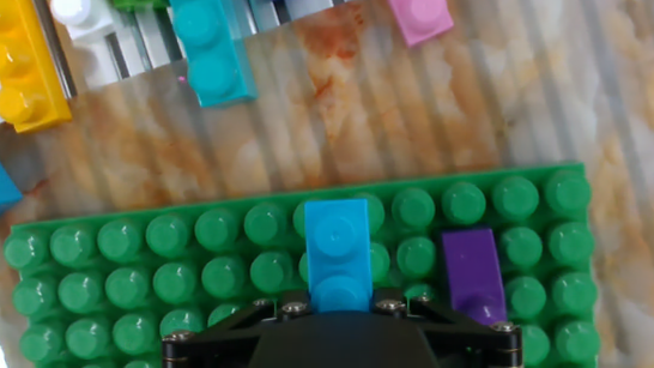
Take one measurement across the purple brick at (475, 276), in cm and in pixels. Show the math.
Real span ≈ 3.1 cm
Endpoints: (449, 281), (500, 273)
Apparent span = √((500 - 449)² + (281 - 273)²) = 52 px
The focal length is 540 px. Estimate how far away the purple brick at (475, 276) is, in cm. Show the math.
Depth = focal length · real span / apparent span = 540 · 3.1 / 52 = 32.2 cm
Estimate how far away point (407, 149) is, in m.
0.380
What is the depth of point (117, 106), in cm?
38.5
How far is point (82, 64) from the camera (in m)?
0.386
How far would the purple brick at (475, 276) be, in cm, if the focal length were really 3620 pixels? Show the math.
Depth = focal length · real span / apparent span = 3620 · 3.1 / 52 = 215.8 cm
